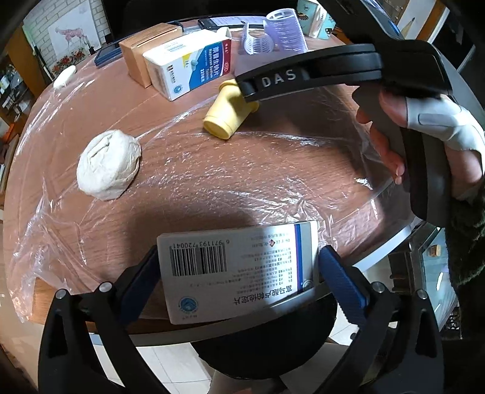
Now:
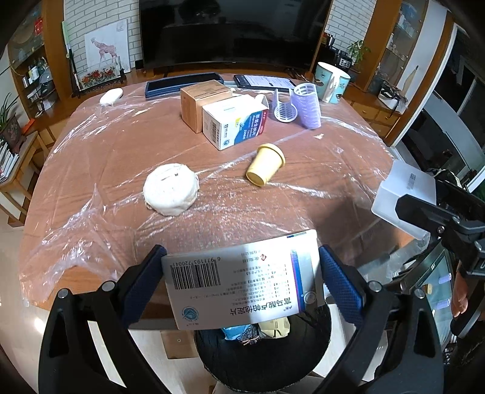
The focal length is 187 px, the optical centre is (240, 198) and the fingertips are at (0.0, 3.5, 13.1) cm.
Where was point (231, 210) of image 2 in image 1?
[183, 179]
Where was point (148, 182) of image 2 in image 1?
[80, 163]
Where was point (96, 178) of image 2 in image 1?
[44, 171]
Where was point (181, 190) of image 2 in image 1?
[111, 165]
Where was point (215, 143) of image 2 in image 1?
[164, 93]
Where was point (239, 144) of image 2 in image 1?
[197, 88]
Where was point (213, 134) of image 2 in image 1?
[159, 83]
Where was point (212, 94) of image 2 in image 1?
[154, 36]
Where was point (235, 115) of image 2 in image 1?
[183, 52]
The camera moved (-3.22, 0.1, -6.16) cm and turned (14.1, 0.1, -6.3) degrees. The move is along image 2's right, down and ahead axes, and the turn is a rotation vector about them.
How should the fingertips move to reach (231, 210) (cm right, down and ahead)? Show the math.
Match in image 1: (183, 179)
Lens distortion: small
Without the rotation = (183, 179) rotated by (-14.1, -0.1, 6.3) degrees = (182, 219)
Shift in x = 182 − 231 = -49 px
Pixels from centre = 182 − 240 = -58 px
Depth = (focal length × move right − pixels from centre × move ahead) ÷ shift = (187 × (-3.22) − (-58) × (-6.16)) ÷ (-49) = (-602.14 − 357.28) ÷ (-49) = -959.42 ÷ (-49) = 19.6 cm
Right of the camera = (x − centre x) × depth ÷ focal length = (231 − 240) × 19.6 ÷ 187 = -0.9 cm
Down from the camera = (y − centre y) × depth ÷ focal length = (210 − 198) × 19.6 ÷ 187 = 1.3 cm
From the fingertips = (right, down, depth) − fingertips = (-0.9, 1.3, 19.6) − (0.0, 3.5, 13.1) = (-0.9, -2.2, 6.5) cm
Between the fingers? no
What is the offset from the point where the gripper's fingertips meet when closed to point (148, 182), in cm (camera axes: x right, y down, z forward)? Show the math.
Match in image 1: (80, 163)
Lens distortion: too large to triangulate
Depth by eye ≈ 17.2 cm
Right of the camera ≈ -9.3 cm
Down from the camera ≈ -1.5 cm
From the fingertips = (right, down, depth) − fingertips = (-9.3, -1.5, 17.2) − (0.0, 3.5, 13.1) = (-9.3, -5.0, 4.1) cm
Between the fingers? no
